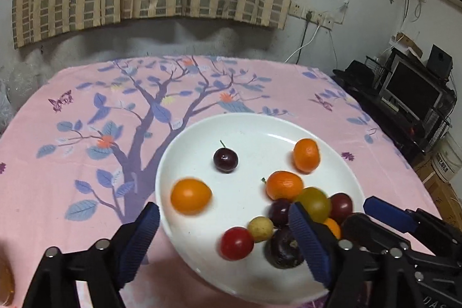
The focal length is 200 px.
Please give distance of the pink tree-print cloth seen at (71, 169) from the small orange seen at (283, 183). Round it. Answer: about 27 centimeters
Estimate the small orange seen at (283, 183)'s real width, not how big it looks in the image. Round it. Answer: about 3 centimeters
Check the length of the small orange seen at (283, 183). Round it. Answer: about 4 centimeters
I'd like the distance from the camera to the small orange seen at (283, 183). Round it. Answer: about 20 centimeters
